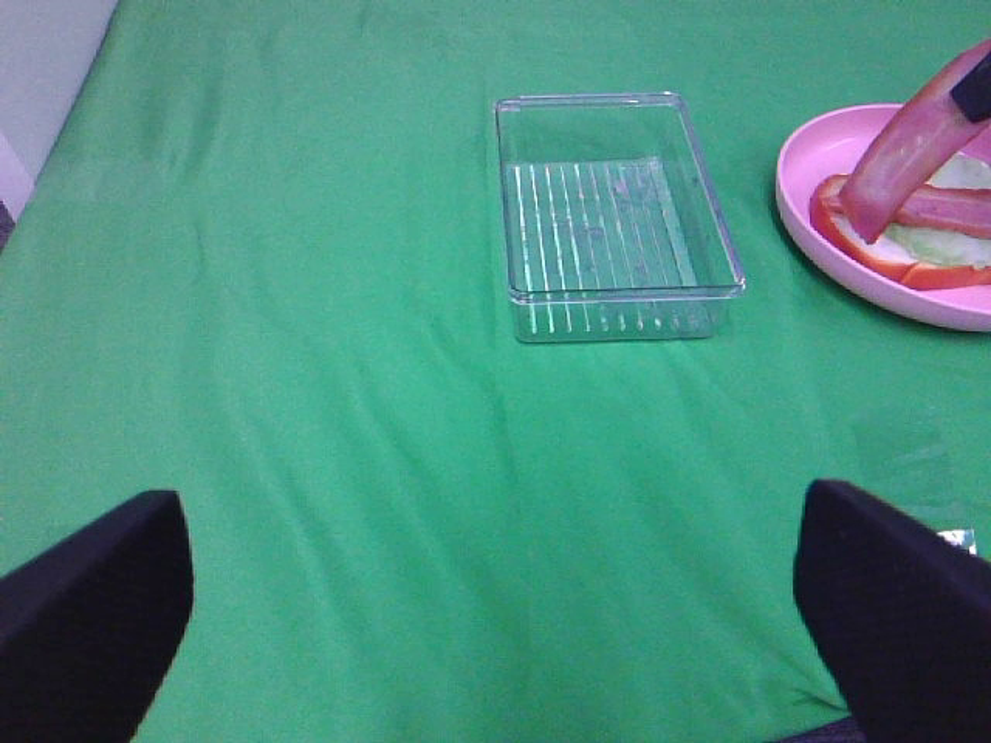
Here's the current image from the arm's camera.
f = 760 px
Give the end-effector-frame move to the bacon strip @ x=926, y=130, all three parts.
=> Right by 25.2 centimetres / up by 2.7 centimetres / forward by 34.7 centimetres
